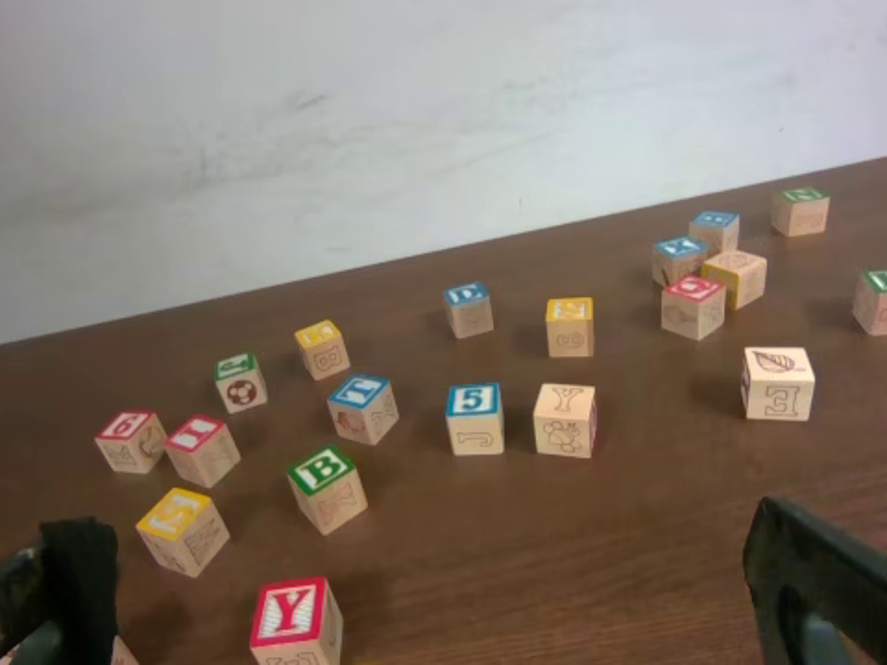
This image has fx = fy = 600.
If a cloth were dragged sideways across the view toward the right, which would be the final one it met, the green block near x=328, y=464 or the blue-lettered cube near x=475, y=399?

The blue-lettered cube

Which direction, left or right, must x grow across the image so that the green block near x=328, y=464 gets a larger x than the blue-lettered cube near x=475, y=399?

Left

